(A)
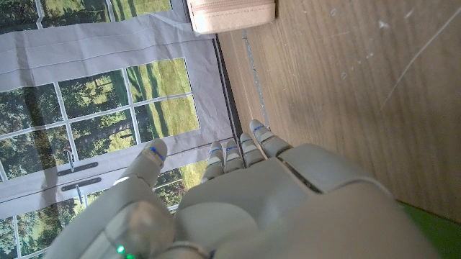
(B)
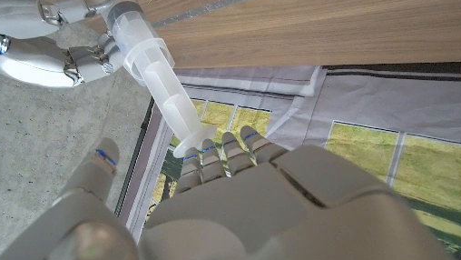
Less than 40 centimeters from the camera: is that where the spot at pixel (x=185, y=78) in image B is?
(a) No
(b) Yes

a

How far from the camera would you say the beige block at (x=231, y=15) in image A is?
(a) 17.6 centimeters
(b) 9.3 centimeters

a

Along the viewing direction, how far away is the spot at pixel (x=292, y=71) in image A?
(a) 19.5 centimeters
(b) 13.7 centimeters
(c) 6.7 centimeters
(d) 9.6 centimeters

a

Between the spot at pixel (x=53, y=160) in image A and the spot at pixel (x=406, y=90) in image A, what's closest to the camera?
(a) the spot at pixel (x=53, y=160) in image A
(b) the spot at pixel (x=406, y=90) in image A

b

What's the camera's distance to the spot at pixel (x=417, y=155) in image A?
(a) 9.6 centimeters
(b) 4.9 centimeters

a

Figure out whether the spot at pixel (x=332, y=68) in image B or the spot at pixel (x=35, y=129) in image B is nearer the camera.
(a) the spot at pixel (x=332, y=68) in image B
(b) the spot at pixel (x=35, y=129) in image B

a

